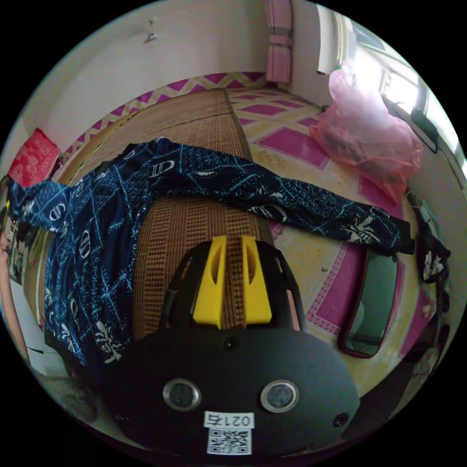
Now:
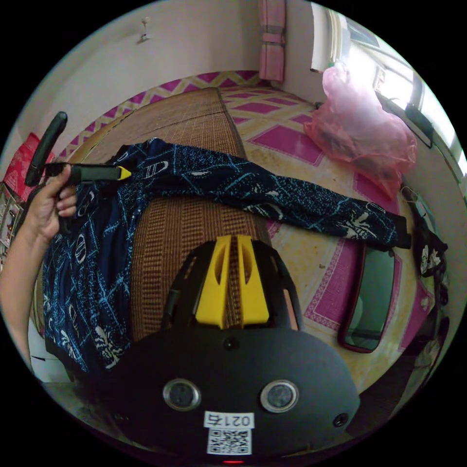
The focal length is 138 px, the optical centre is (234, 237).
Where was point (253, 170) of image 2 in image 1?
[258, 171]
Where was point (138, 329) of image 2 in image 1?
[139, 325]
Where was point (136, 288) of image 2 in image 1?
[139, 285]
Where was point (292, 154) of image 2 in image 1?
[298, 156]
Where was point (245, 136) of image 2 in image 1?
[251, 138]
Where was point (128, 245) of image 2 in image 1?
[132, 242]
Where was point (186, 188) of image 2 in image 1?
[191, 188]
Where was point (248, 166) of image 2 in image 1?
[254, 167]
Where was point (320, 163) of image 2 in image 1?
[325, 166]
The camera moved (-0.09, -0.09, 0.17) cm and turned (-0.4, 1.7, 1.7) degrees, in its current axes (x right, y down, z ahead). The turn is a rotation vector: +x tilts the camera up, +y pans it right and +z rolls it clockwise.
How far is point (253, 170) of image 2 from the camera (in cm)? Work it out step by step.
Same point in image 1: (258, 171)
Lens distortion: too large to triangulate
Depth by eye ≈ 28.6 cm
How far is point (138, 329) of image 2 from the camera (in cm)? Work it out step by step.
Same point in image 1: (139, 325)
Lens distortion: too large to triangulate
Depth by eye ≈ 17.7 cm
